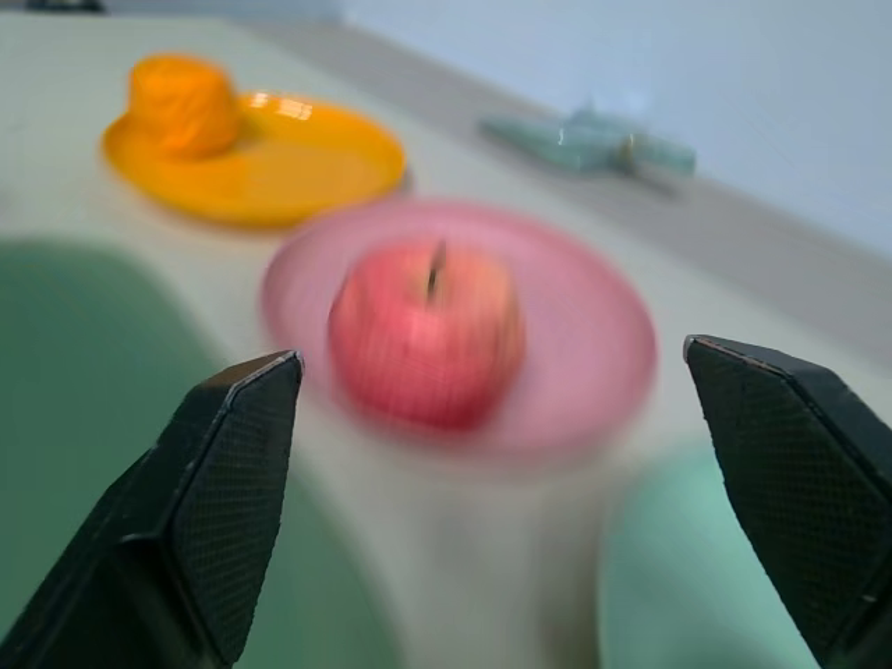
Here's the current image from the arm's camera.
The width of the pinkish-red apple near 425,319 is 7.5 centimetres.
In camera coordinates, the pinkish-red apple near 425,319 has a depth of 19.0 centimetres.
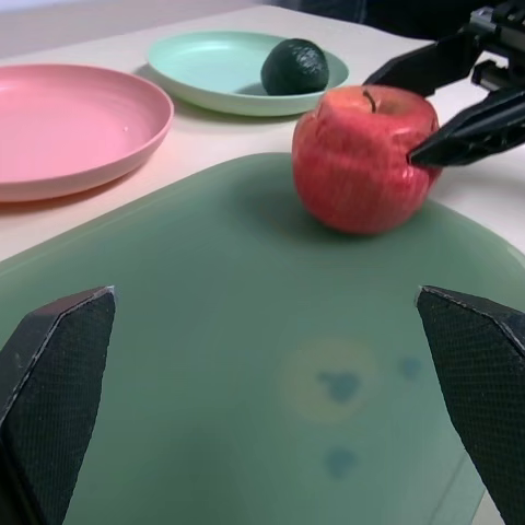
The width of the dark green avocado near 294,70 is 5.4 centimetres.
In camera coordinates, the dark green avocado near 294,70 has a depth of 35.6 centimetres.
